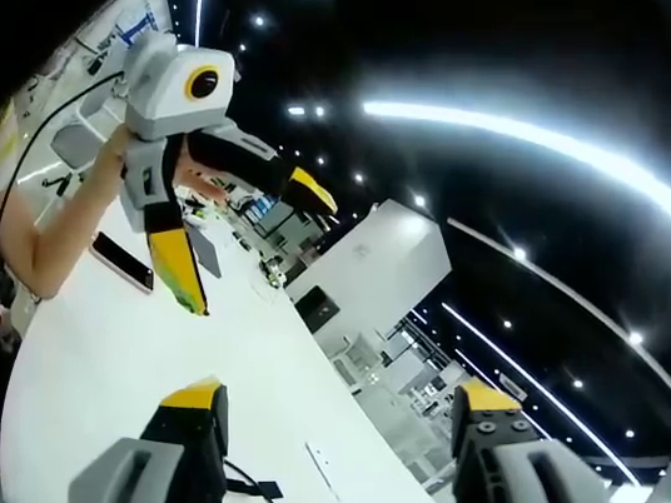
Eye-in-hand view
pixel <513, 240> camera range (m)	2.75
pixel <388, 313> to pixel <322, 398> straight line (m)	2.67
pixel <443, 94> distance from viewpoint (m)	2.22
pixel <322, 398> observed depth (m)	0.84
estimated depth of pixel <388, 313> (m)	3.38
farther target (pixel <418, 258>, pixel <401, 86>)	pixel <418, 258>
